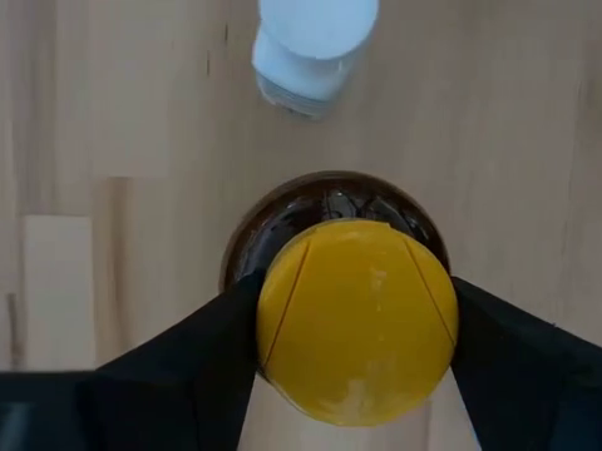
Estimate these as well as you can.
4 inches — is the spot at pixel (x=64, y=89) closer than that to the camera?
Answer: no
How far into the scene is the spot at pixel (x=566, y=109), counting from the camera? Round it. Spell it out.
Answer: eleven inches
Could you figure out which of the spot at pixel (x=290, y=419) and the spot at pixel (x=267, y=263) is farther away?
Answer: the spot at pixel (x=290, y=419)
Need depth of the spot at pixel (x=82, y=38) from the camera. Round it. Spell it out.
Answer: ten inches
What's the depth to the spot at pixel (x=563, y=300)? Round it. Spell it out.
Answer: eleven inches
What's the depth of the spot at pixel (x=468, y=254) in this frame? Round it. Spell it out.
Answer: eleven inches
